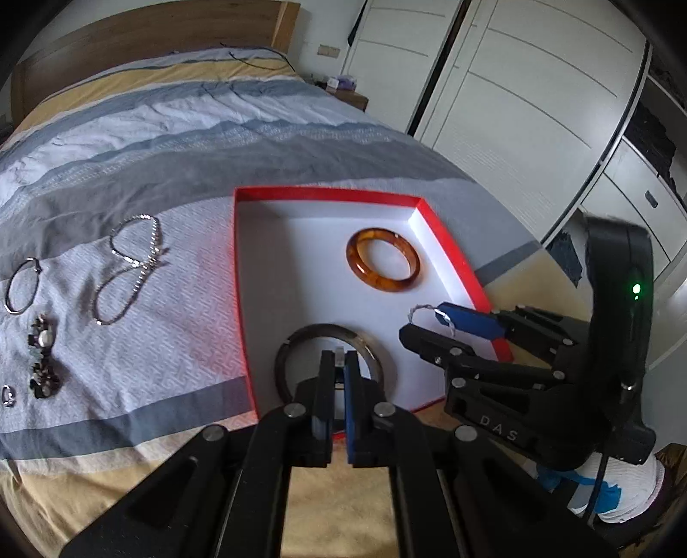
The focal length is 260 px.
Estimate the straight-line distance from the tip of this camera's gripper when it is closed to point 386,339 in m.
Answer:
0.087

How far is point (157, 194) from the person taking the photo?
0.761ft

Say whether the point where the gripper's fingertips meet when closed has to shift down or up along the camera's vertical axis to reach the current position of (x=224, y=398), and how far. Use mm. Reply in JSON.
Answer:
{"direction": "down", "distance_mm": 35}

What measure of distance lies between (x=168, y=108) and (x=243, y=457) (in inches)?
28.37

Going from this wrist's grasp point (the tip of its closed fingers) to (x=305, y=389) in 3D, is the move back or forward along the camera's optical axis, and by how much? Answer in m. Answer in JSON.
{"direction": "back", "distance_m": 0.037}

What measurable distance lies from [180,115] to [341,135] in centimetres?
36.0

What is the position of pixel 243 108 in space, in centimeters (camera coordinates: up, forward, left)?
(41.3, 47.1, 22.0)

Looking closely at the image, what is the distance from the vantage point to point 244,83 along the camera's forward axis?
28.58 inches

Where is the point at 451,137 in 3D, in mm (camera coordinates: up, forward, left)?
(763, 1079, -562)

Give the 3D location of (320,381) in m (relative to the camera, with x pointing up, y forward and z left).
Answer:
(-0.035, 0.096, 0.007)

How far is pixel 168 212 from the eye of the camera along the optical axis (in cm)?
22.1

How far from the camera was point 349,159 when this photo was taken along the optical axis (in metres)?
0.371

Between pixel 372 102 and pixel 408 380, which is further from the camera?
pixel 372 102

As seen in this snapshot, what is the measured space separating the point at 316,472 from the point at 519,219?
1233 millimetres

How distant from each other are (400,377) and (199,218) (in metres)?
0.232

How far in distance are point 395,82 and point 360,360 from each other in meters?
1.648

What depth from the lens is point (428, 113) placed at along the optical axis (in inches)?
44.58

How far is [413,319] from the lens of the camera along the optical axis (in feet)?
0.747

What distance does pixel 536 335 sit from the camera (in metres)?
0.137

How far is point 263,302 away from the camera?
0.643ft

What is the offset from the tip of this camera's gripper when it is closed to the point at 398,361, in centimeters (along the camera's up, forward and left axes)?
(-2.2, 7.0, -4.7)

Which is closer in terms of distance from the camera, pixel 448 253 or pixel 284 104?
pixel 448 253

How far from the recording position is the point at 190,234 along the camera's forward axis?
0.213 meters

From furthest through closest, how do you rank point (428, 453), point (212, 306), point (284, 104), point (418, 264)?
1. point (284, 104)
2. point (418, 264)
3. point (212, 306)
4. point (428, 453)

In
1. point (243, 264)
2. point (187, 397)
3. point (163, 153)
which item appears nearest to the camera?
point (187, 397)
